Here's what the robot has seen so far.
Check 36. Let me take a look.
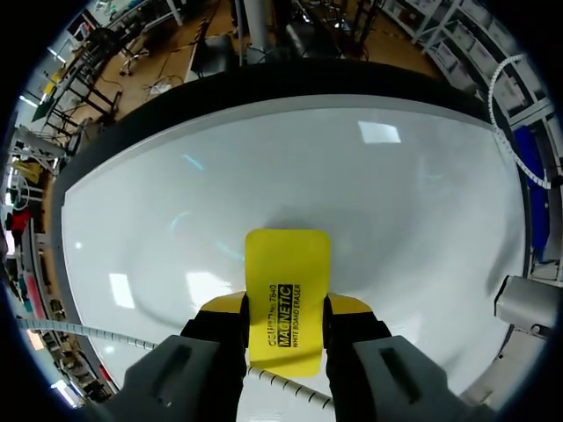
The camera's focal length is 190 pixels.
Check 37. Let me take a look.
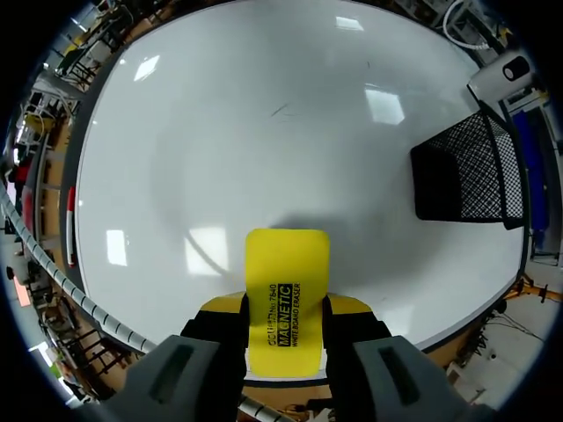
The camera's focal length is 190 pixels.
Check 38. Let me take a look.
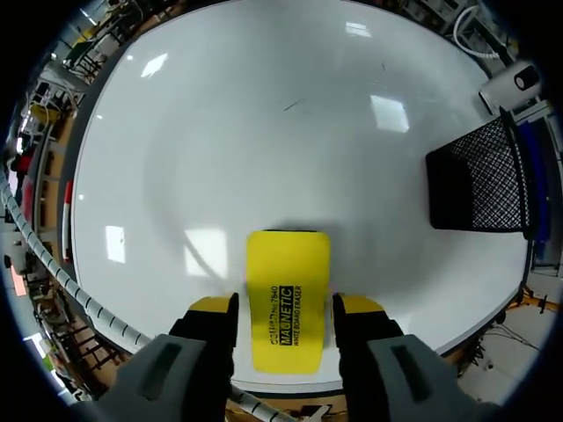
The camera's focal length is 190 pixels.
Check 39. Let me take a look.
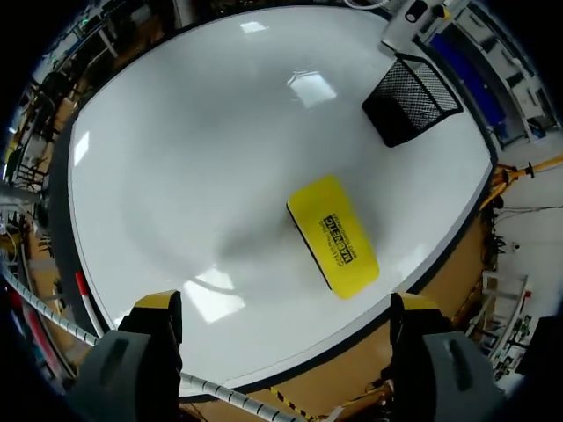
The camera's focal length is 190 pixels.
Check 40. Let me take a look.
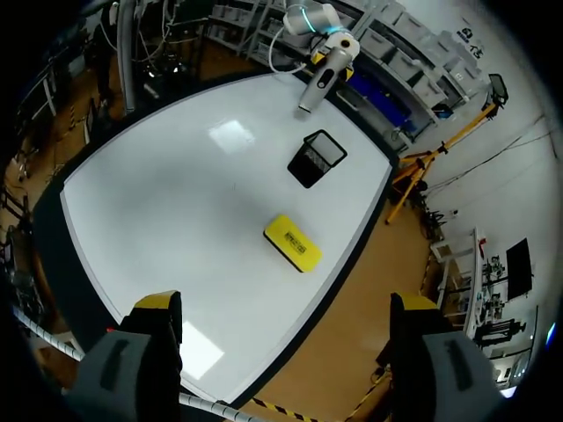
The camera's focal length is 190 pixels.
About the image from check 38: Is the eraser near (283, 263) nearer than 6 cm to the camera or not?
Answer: no
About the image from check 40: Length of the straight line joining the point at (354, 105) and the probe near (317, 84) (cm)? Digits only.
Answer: 192.7
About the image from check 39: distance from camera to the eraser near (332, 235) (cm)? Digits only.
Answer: 15.5
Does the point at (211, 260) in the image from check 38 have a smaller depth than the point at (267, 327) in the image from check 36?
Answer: no
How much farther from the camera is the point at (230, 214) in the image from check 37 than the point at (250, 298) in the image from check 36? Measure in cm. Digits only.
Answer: 5.4
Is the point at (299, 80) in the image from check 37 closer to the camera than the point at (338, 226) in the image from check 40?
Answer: yes
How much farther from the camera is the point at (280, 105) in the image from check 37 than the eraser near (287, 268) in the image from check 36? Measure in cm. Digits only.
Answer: 5.3
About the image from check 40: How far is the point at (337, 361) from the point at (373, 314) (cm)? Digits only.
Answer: 49.5
